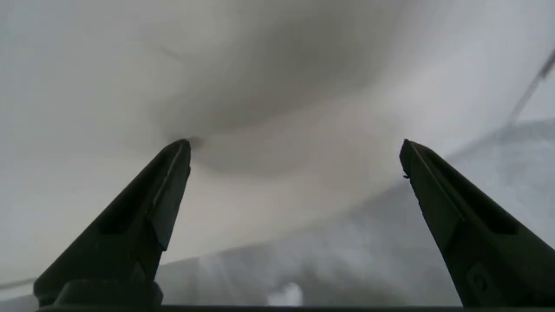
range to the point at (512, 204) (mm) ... 511
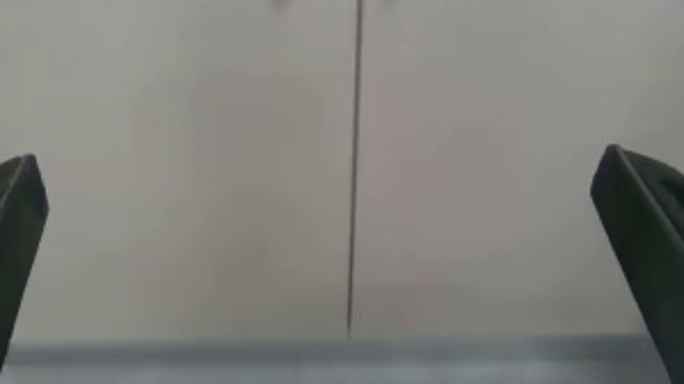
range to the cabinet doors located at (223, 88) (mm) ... 601
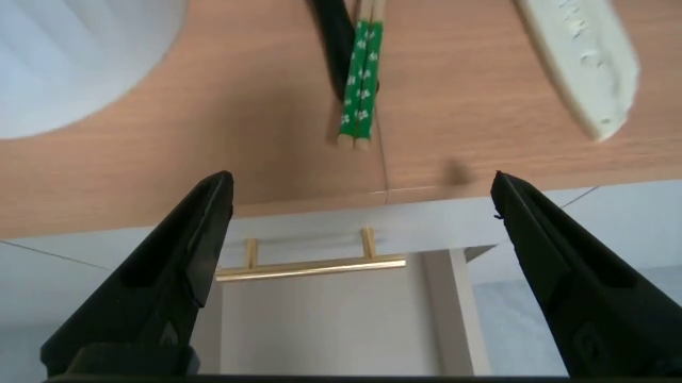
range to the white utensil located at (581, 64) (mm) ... 174
